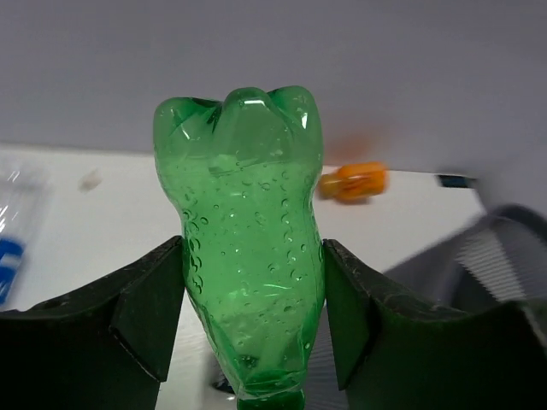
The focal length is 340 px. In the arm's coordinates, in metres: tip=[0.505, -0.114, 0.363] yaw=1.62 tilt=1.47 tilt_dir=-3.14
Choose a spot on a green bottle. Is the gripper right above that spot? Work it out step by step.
Green bottle: pixel (244, 231)
Where the gripper would land: (254, 245)
Offset right in the picture: about -0.012 m
Offset up in the picture: about -0.008 m (measured parallel to the ground, though from here the point appears above the landing spot)
Picture right, in the arm's axes = (cos(yaw), sin(yaw)) = (cos(1.62), sin(1.62)) = (-0.049, 0.999)
Picture up, in the arm's axes = (-sin(yaw), cos(yaw)) = (-0.999, -0.049)
Move = offset right * picture right + offset up * picture up = -0.012 * (-0.049, 0.999) + (-0.008) * (-0.999, -0.049) = (0.009, -0.012) m
Target = tip + move = (0.505, -0.114) + (0.009, -0.012) = (0.514, -0.126) m
Length of the move = sqrt(0.009^2 + (-0.012)^2) = 0.015 m
Lined up (within 0.02 m)? 0.015 < 0.02, so yes
